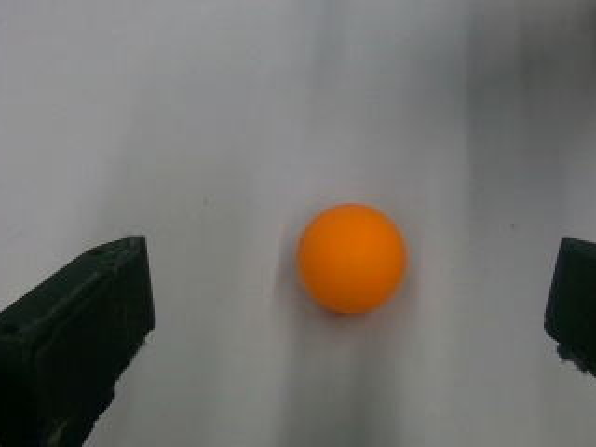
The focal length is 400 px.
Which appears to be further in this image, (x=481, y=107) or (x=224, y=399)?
(x=481, y=107)

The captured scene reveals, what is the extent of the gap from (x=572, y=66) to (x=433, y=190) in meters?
0.101

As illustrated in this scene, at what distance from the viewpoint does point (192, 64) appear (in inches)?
8.37

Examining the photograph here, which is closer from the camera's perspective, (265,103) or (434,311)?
(434,311)

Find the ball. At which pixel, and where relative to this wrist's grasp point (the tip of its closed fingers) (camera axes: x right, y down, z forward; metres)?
(351,257), offset (0.003, 0.005, 0.018)

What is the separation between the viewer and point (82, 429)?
0.214 ft

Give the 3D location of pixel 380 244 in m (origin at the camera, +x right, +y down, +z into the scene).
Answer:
(0.027, 0.007, 0.132)

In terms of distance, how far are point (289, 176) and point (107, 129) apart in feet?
0.315

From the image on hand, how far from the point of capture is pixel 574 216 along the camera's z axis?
0.168 m

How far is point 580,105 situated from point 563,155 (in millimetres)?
30

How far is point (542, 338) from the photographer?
152 mm

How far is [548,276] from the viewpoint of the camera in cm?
16.0

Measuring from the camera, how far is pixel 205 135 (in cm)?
19.7

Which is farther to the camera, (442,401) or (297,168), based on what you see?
(297,168)

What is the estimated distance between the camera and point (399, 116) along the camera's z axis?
0.629 feet

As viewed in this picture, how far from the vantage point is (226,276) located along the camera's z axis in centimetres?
17.1

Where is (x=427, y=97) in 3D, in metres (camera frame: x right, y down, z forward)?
(0.063, -0.061, 0.194)
